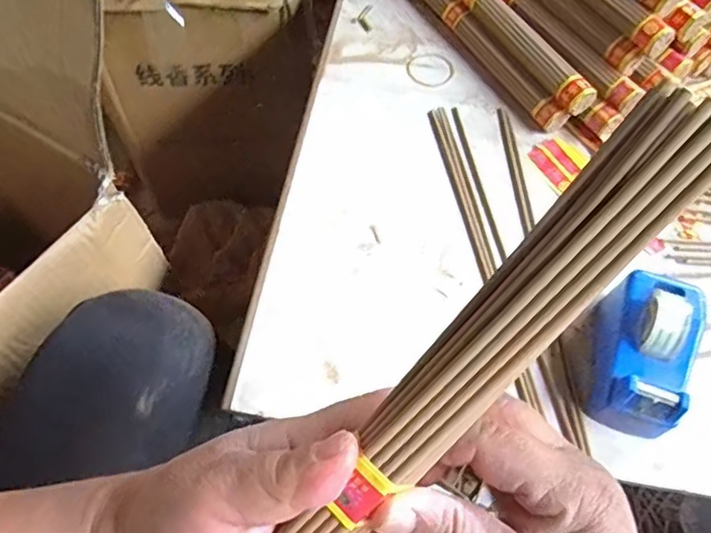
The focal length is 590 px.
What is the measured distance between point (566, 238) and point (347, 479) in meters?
0.102

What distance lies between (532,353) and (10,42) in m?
0.485

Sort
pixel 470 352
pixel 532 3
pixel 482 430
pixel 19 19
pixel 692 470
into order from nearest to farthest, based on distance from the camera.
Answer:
pixel 470 352 → pixel 482 430 → pixel 692 470 → pixel 19 19 → pixel 532 3

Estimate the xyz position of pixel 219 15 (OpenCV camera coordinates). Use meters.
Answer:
(-0.157, -0.289, 0.674)

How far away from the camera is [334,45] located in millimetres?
567

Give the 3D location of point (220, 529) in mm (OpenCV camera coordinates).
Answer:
(-45, 87, 195)

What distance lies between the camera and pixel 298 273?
0.448 metres

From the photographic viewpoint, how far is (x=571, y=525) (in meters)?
0.187

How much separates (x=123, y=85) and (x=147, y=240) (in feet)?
0.995

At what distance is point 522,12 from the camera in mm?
558

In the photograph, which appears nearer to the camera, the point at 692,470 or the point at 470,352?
the point at 470,352

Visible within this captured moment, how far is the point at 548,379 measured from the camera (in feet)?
1.344

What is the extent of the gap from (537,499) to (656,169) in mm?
110

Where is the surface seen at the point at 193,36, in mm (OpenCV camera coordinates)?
(-191, -272, 691)

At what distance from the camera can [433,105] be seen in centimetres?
54.0

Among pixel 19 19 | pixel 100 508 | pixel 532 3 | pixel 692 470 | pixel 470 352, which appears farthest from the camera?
pixel 532 3

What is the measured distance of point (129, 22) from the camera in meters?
0.676

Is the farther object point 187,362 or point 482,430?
point 187,362

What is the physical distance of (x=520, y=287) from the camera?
176 millimetres

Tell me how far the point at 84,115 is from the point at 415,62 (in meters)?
0.302

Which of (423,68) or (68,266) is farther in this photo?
(423,68)

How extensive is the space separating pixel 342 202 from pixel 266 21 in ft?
1.072

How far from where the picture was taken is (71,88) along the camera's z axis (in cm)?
45.7
